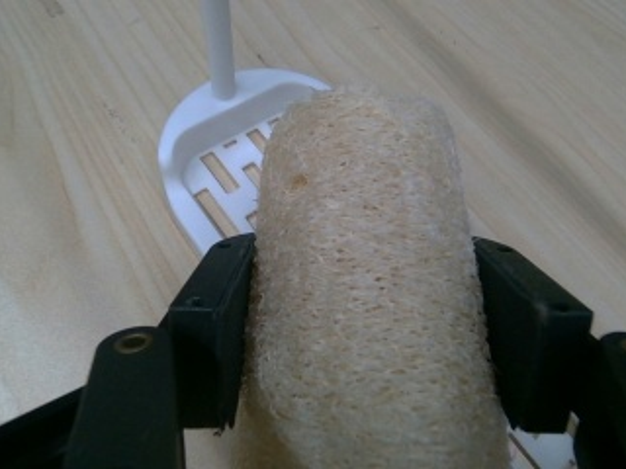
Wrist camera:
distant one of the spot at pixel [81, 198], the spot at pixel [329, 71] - The spot at pixel [329, 71]
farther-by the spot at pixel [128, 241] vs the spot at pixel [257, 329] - 2.0 inches
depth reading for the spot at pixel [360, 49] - 7.0 inches
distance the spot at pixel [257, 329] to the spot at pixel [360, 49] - 5.5 inches
